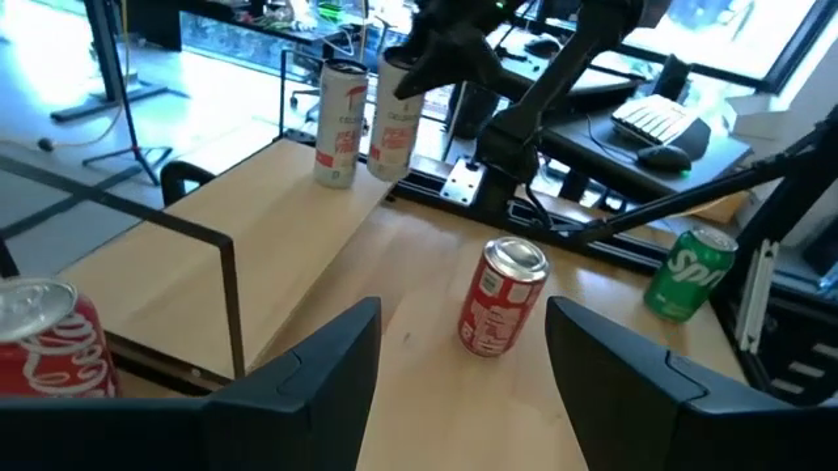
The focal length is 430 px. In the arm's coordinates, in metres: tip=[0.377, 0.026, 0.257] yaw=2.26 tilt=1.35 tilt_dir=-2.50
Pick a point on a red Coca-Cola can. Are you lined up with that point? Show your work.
Red Coca-Cola can: pixel (56, 364)
Going straight down, the gripper lands: below the image
Offset right in the image ≈ -0.194 m
Offset up in the image ≈ 0.086 m
Image right, in the arm's axes = (cos(yaw), sin(yaw)) = (cos(2.26), sin(2.26)) = (-0.636, 0.772)
Image up, in the arm's axes = (-sin(yaw), cos(yaw)) = (-0.772, -0.636)
Move = offset right × image right + offset up × image up = -0.194 × (-0.636, 0.772) + 0.086 × (-0.772, -0.636) = (0.057, -0.204) m
Goal = tip + move = (0.377, 0.026) + (0.057, -0.204) = (0.434, -0.178) m
Length of the move = √(0.057² + (-0.204)²) = 0.212 m
Lined up (within 0.02 m)? 0.212 ≥ 0.02, so no
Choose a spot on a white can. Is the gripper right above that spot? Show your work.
White can: pixel (397, 111)
Going straight down, the gripper lands: below the image
Offset right in the image ≈ -0.025 m
Offset up in the image ≈ 0.415 m
Image right, in the arm's axes = (cos(yaw), sin(yaw)) = (cos(2.26), sin(2.26)) = (-0.636, 0.772)
Image up, in the arm's axes = (-sin(yaw), cos(yaw)) = (-0.772, -0.636)
Move = offset right × image right + offset up × image up = -0.025 × (-0.636, 0.772) + 0.415 × (-0.772, -0.636) = (-0.304, -0.283) m
Goal = tip + move = (0.377, 0.026) + (-0.304, -0.283) = (0.073, -0.257) m
Length of the move = √((-0.304)² + (-0.283)²) = 0.415 m
Lined up (within 0.02 m)? 0.415 ≥ 0.02, so no
